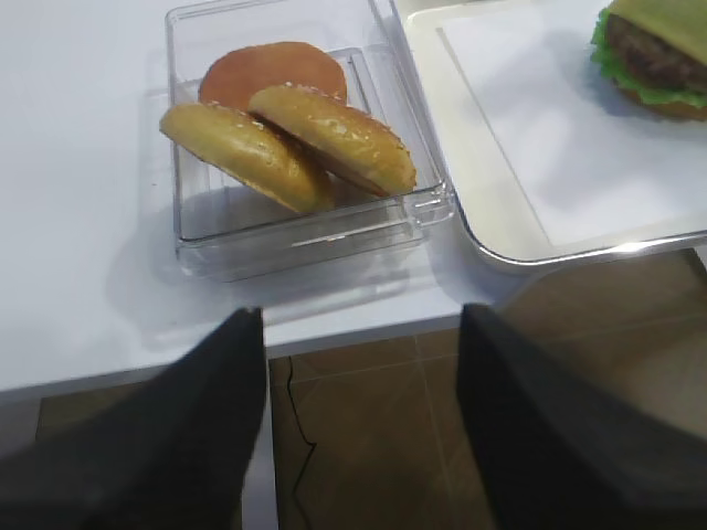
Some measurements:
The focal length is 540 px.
Along the viewing direction, how far away is pixel x=317, y=387, in inches? Roughly is fine. Just the number.
43
Which is the more distant of pixel x=376, y=96 and pixel x=384, y=389?
pixel x=384, y=389
how much farther is pixel x=449, y=337 compared to pixel x=460, y=509
[inches] Roughly is fine. Just the number.
7
How far away does pixel x=317, y=474 sit from the point where this was shot, in inches? Roughly is fine. Just the number.
40
How far does pixel x=70, y=151 lie from the point of view of this shot, in inches? Roughly is fine. Just the number.
15
